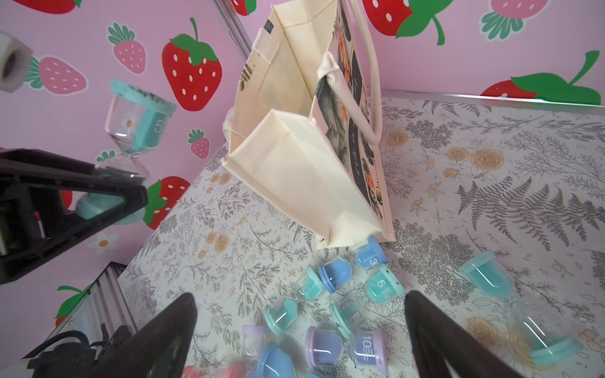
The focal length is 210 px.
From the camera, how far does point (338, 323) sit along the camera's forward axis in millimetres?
283

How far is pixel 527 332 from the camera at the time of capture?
0.239 m

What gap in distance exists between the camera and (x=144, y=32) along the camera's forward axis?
0.519 meters

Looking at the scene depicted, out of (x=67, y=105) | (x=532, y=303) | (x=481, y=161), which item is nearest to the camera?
(x=532, y=303)

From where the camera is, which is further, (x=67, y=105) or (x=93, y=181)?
(x=67, y=105)

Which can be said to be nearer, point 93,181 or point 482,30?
point 93,181

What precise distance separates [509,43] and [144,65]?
0.765 metres

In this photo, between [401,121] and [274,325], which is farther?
[401,121]

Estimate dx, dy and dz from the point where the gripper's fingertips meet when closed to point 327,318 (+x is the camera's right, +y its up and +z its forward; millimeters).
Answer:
(44, -143, 234)

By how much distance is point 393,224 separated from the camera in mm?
357

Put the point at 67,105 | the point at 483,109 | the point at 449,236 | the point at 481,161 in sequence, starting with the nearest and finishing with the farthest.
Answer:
the point at 449,236 < the point at 481,161 < the point at 483,109 < the point at 67,105

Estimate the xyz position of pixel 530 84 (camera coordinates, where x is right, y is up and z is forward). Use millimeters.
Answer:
(407, 164, 371)

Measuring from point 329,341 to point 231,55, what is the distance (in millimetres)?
765

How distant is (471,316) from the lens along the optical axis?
26.4cm

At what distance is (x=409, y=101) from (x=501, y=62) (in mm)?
153

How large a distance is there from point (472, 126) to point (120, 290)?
2.835ft

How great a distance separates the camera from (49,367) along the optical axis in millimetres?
287

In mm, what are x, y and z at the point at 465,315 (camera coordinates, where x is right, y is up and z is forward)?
(211, -153, 268)

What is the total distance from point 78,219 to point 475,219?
17.20 inches

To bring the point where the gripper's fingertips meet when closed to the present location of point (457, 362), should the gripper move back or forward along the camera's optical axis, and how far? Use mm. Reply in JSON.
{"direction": "back", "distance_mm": 30}

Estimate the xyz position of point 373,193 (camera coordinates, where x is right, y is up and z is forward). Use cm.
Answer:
(12.0, -1.2, 34.1)

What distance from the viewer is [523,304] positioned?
0.807 feet

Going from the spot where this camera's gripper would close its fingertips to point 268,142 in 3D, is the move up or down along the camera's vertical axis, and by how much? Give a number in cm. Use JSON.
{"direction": "up", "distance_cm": 9.0}

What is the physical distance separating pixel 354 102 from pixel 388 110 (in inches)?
12.87

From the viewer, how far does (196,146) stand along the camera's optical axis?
0.694 metres

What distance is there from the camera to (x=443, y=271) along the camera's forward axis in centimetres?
29.8

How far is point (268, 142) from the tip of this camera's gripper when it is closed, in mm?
150
